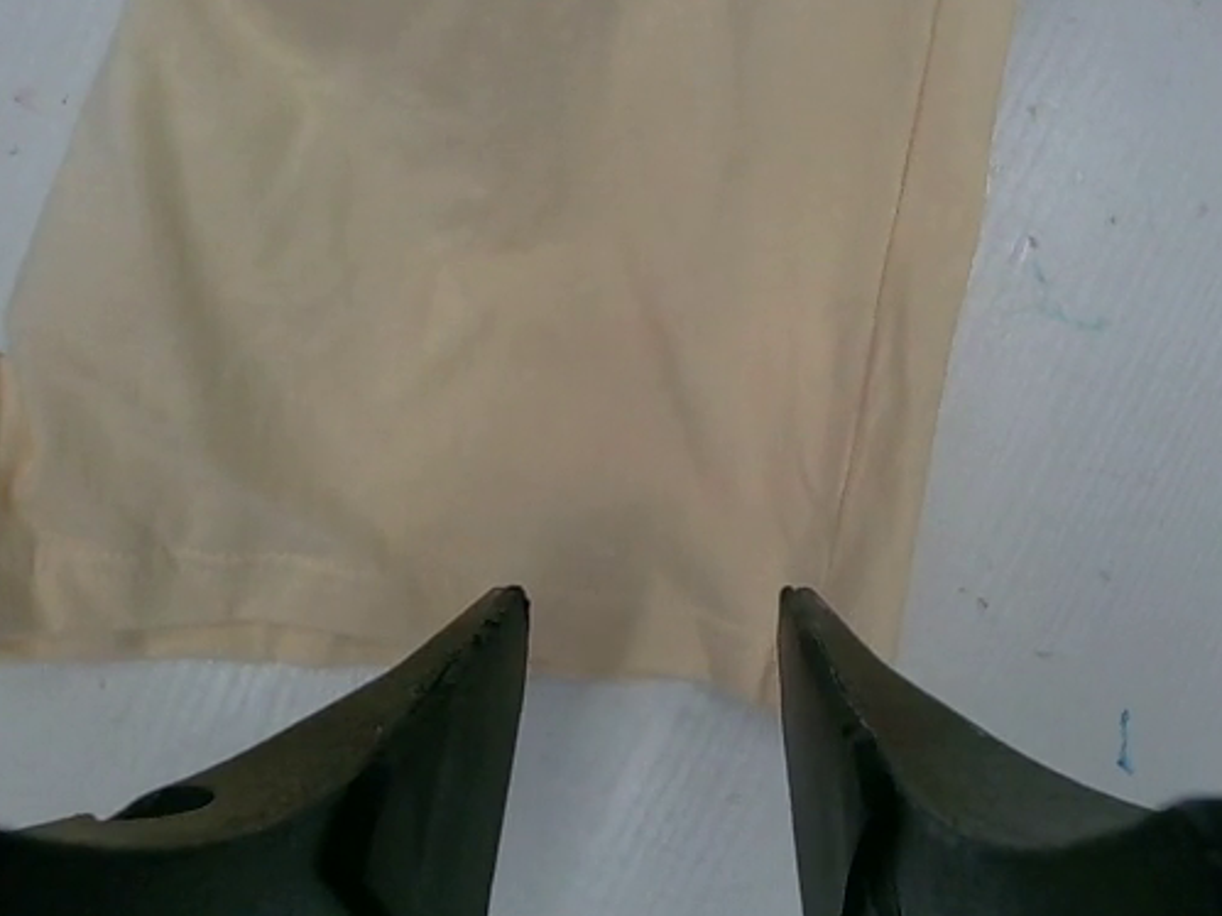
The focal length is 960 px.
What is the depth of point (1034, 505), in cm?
22.6
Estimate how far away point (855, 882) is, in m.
0.08
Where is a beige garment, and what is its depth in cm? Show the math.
Location: (515, 206)
Edge pixels: (35, 244), (962, 277)
Span in pixels = sqrt((962 - 35)**2 + (277 - 244)**2) = 928 px
True span ~ 19.3 cm
Distance from the camera = focal length * true span / span in pixels = 960 * 19.3 / 928 = 20.0 cm
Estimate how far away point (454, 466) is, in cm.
20.2
